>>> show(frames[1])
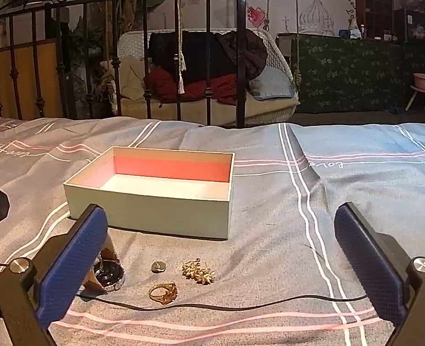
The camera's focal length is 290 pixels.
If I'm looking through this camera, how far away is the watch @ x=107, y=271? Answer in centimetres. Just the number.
24.5
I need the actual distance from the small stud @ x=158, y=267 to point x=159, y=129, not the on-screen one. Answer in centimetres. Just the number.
42.2
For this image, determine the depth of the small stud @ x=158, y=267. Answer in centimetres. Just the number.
26.3
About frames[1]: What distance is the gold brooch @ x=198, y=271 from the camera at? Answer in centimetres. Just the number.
25.5
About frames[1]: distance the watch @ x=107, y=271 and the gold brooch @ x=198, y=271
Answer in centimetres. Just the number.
8.5
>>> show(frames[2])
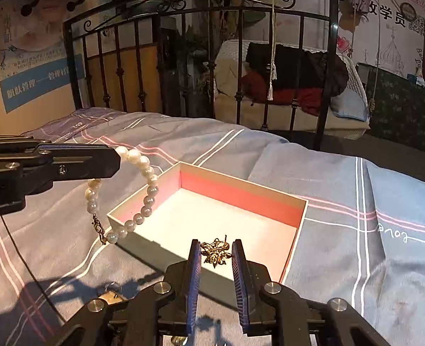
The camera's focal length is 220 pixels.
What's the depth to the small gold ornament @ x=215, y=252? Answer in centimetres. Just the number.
12.1
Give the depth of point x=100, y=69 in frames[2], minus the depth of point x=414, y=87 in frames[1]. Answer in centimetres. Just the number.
-137.5
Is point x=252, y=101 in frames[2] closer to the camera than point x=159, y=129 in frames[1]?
Nope.
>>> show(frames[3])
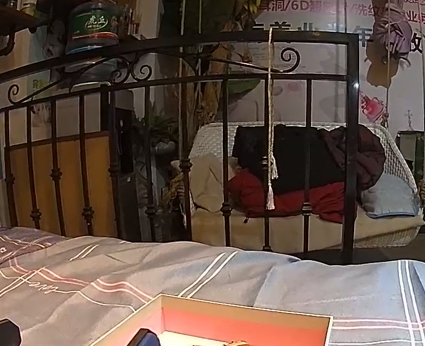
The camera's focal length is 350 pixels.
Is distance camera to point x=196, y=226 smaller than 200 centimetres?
Yep.
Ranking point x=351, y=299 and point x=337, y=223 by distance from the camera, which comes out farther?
point x=337, y=223
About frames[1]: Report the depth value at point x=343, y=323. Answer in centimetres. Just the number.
17.6
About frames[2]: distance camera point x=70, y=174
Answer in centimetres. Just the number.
9.9
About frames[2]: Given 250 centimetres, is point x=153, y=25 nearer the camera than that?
Yep.
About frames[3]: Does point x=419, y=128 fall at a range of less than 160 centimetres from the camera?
Nope.
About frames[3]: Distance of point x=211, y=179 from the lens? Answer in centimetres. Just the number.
173.1
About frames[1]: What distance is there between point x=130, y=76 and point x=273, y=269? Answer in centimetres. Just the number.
162.3
